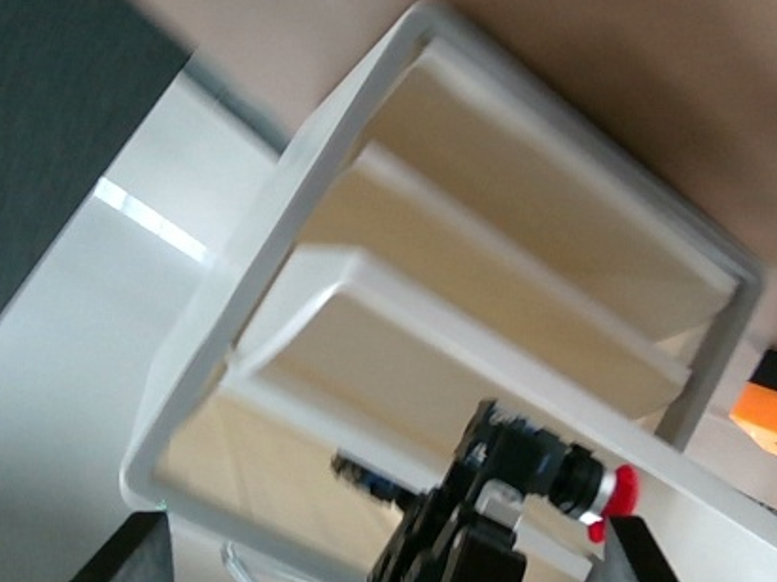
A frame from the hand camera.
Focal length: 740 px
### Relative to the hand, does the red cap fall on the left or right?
Right

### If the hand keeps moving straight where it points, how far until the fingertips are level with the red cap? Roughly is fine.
Around 16cm

